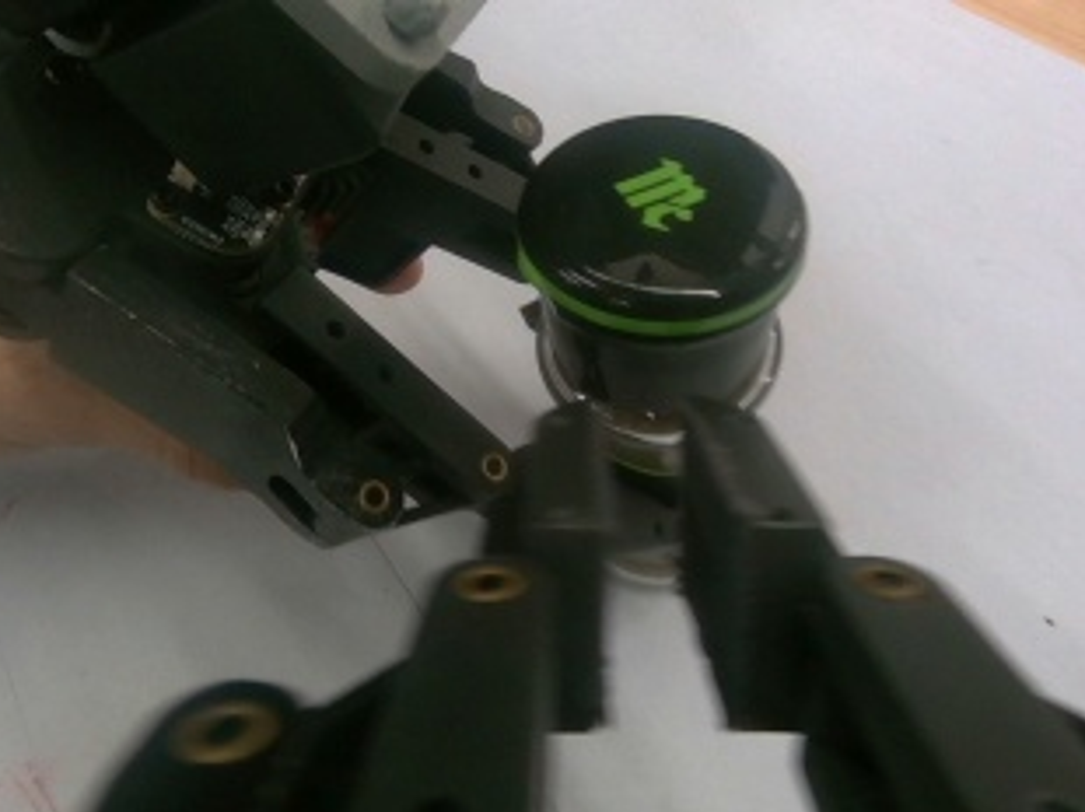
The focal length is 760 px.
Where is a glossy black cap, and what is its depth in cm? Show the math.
Position in the image: (663, 208)
Edges: (519, 227), (803, 227)
Size in pixels = 803 - 519 = 284 px
Physical size ~ 4.0 cm
Depth = focal length * physical size / size in pixels = 760 * 4.0 / 284 = 10.7 cm
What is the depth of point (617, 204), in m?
0.108
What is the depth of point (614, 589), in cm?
18.7
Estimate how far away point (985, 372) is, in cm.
21.0
